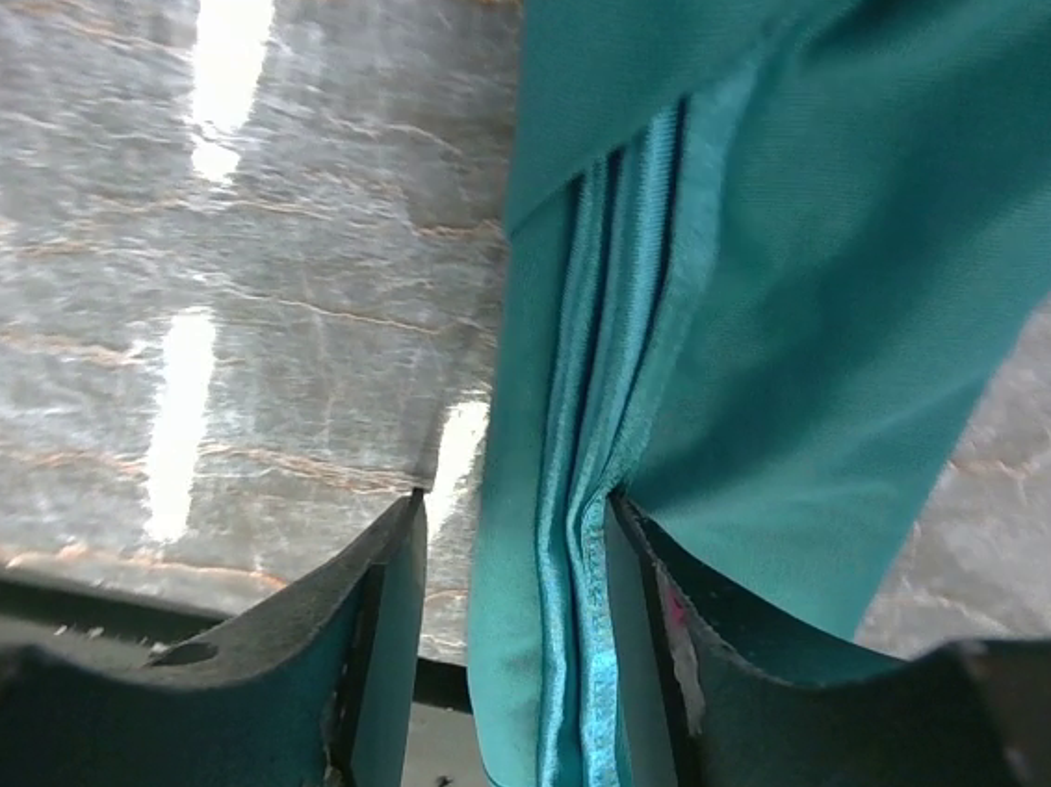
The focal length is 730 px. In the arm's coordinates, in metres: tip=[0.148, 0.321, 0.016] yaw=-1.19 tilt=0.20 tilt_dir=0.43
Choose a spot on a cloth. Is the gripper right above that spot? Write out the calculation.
Cloth: at (806, 186)
Where the gripper would land: (514, 511)
Offset right in the image ~ 0.045 m
Offset up in the image ~ 0.068 m
Image right, in the arm's axes = (cos(yaw), sin(yaw)) = (cos(-1.19), sin(-1.19)) = (0.372, -0.928)
Image up, in the arm's axes = (-sin(yaw), cos(yaw)) = (0.928, 0.372)
Move = offset right * image right + offset up * image up = 0.045 * (0.372, -0.928) + 0.068 * (0.928, 0.372) = (0.080, -0.016) m
Goal = tip + move = (0.148, 0.321) + (0.080, -0.016) = (0.228, 0.305) m
Length of the move = sqrt(0.080**2 + (-0.016)**2) = 0.082 m
Lined up (within 0.02 m)? 0.082 >= 0.02, so no
